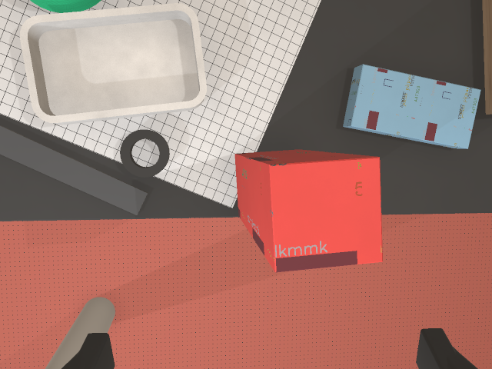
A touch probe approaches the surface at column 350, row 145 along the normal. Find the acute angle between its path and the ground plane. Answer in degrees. approx. 90 deg
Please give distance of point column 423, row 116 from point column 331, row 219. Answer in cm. approx. 27.7 centimeters
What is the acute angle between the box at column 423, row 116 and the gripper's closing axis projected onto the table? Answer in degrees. approx. 12 deg
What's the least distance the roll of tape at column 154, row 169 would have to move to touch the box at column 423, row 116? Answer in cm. approx. 20.6 centimeters
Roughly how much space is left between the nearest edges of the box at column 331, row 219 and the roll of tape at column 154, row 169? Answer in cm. approx. 7.5 centimeters
